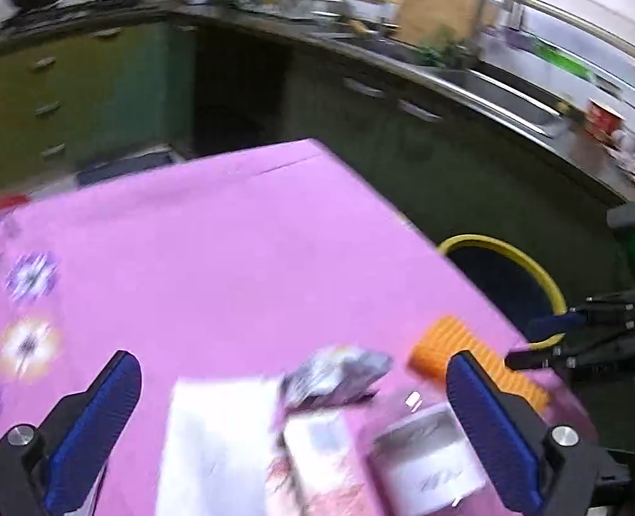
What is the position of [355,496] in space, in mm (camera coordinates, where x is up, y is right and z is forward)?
(-141, 24, 195)

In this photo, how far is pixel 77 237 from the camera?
0.367 metres

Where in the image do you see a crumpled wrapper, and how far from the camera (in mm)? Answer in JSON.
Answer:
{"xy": [334, 378], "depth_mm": 270}

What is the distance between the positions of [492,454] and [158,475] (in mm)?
234

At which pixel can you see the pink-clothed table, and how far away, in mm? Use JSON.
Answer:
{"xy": [202, 247], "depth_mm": 400}

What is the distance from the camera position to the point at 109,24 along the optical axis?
128.8 cm

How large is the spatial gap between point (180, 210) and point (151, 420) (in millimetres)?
257

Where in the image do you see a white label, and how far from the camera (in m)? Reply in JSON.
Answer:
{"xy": [425, 466], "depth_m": 0.216}

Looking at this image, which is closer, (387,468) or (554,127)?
(387,468)

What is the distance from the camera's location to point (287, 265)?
405 mm

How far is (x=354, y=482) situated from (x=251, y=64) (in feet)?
4.409

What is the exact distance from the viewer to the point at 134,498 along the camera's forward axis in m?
0.205

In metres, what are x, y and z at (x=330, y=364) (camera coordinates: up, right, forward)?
(-0.079, 0.010, 0.277)

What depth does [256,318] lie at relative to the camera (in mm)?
347

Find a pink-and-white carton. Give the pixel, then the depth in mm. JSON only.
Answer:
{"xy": [334, 496], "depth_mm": 193}

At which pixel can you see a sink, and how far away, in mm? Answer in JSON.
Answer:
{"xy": [502, 84], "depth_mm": 1089}

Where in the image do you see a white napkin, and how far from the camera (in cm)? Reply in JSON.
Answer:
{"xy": [215, 466], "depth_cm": 20.5}

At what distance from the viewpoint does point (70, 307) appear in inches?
12.12

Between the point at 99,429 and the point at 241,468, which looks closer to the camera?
the point at 99,429

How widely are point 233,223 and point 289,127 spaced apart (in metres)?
0.902

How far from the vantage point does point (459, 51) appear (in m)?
1.068

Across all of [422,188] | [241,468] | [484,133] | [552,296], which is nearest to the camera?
[241,468]

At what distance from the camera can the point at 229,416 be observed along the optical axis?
0.767ft
